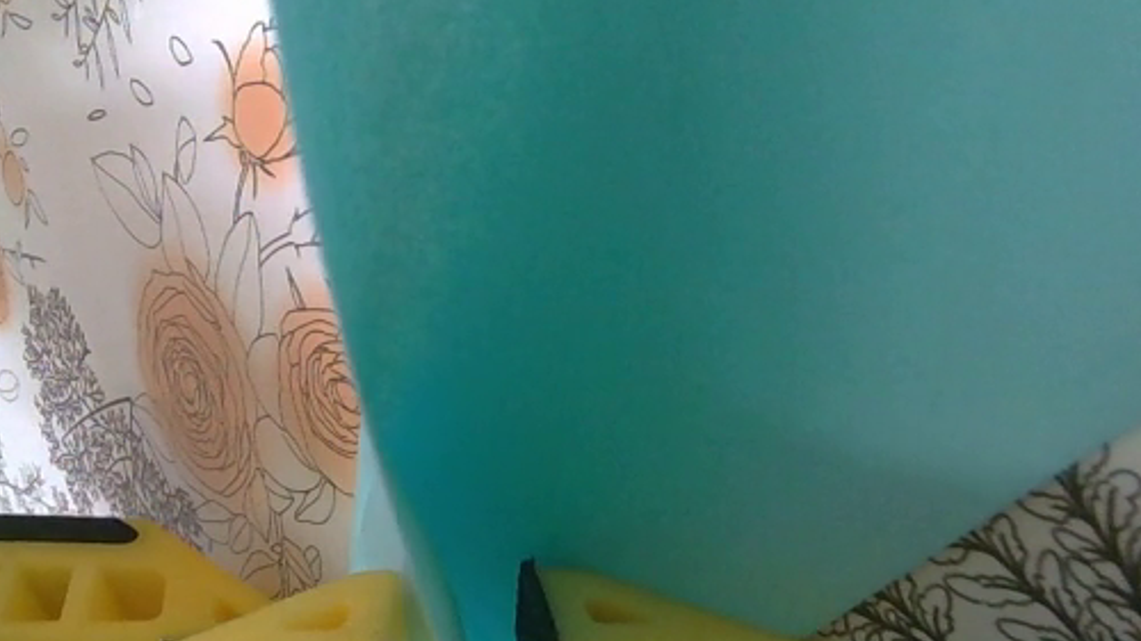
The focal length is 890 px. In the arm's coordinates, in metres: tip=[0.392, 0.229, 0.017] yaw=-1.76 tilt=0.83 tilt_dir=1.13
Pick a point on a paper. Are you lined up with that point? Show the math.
Paper: pixel (749, 133)
Going straight down, the gripper lands at: (501, 588)
Error right in the picture ≈ 0.026 m
Error up in the picture ≈ 0.051 m
Picture right, in the arm's axes = (cos(yaw), sin(yaw)) = (cos(-1.76), sin(-1.76)) = (-0.188, -0.982)
Picture up, in the arm's axes = (-sin(yaw), cos(yaw)) = (0.982, -0.188)
Move = error right × picture right + error up × picture up = 0.026 × (-0.188, -0.982) + 0.051 × (0.982, -0.188) = (0.045, -0.035) m
New position = tip + move = (0.392, 0.229) + (0.045, -0.035) = (0.437, 0.194) m
Length of the move = √(0.045² + (-0.035)²) = 0.057 m
Lined up (within 0.02 m)? 0.057 ≥ 0.02, so no
